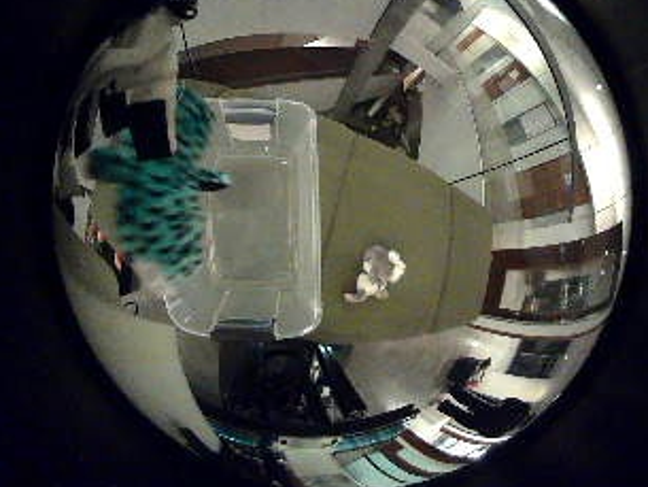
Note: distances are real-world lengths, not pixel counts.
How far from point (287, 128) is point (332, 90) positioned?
14.202ft

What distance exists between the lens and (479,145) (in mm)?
1532

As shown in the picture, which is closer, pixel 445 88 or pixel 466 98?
pixel 466 98

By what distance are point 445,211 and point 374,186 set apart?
39.9cm

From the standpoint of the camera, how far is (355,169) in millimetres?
492

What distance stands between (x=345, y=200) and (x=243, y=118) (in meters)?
0.37

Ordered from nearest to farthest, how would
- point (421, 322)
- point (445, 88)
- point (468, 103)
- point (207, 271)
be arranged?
1. point (207, 271)
2. point (421, 322)
3. point (468, 103)
4. point (445, 88)

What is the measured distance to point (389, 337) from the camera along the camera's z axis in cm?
55.2

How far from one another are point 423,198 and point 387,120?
13.977 ft

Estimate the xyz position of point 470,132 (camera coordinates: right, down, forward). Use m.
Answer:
(2.697, -1.850, 1.668)

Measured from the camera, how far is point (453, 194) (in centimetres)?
62.3

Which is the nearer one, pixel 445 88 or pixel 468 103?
pixel 468 103

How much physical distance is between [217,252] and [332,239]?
1.086ft

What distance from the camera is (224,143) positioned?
347 mm

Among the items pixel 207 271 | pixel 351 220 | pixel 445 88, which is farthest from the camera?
pixel 445 88

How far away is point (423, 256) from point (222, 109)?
0.79 metres

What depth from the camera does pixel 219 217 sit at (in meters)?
0.40

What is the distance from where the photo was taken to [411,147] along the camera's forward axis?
10.794ft

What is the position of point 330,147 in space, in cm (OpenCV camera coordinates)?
(1.6, -31.6, 46.9)

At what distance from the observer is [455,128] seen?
2001mm

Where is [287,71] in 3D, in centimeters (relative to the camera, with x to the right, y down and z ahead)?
(-108.5, -416.9, 244.9)

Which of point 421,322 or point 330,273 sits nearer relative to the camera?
point 330,273

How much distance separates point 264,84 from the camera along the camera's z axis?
2.27m
